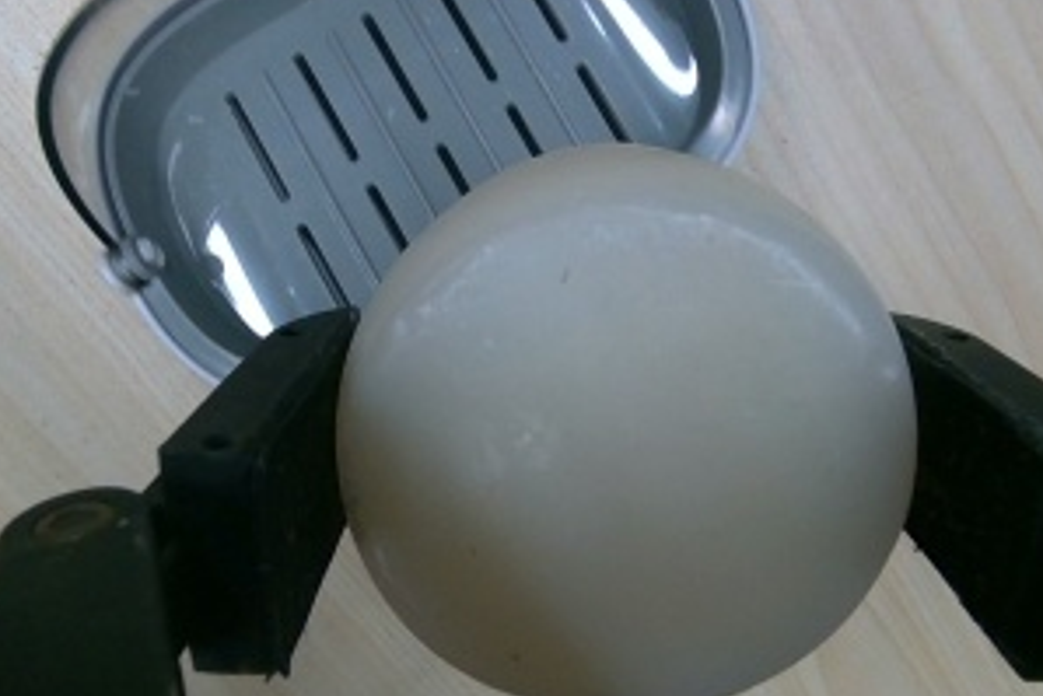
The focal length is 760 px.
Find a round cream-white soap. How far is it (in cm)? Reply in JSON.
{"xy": [631, 421], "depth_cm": 7.6}
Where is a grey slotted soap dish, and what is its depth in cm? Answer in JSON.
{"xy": [449, 82], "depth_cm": 15.5}
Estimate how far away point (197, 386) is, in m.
0.198
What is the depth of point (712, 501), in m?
0.078
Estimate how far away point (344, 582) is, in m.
0.217
